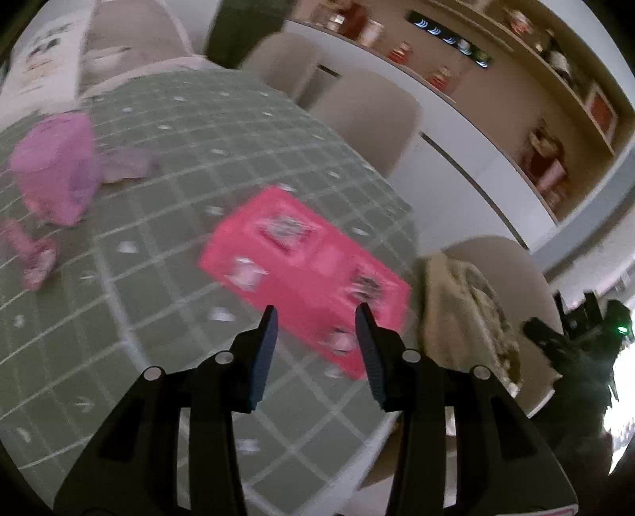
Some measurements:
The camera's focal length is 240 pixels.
Of the green grid-patterned tablecloth seen at [179, 159] and the flat pink cardboard box seen at [306, 278], the one in front from the camera's view is the flat pink cardboard box.
The front-to-back separation from the counter seen at [159, 318] back to the spot at pixel [372, 284] is 6.0 centimetres.
From the viewpoint of this photo, the spot at pixel [226, 265] is 19.4 centimetres away.
The camera is separated from the spot at pixel [504, 157] by 68.8 centimetres.
The z-distance from the camera to the spot at pixel [454, 305] is 24.2 centimetres.
